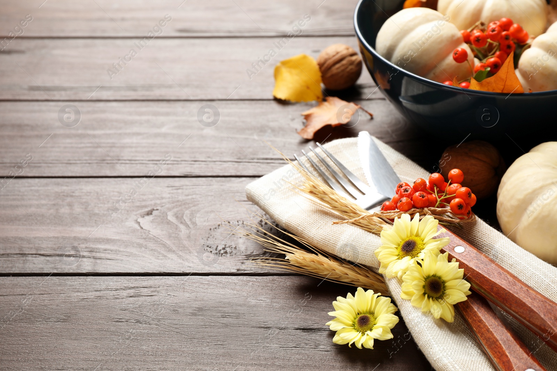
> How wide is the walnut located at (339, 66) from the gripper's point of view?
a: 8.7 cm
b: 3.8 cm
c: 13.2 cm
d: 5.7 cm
b
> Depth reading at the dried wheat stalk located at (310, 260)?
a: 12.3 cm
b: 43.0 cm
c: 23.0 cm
b
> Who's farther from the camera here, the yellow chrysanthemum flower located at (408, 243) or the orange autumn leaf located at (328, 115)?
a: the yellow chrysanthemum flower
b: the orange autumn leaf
b
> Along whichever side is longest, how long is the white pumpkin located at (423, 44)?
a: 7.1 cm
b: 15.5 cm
a
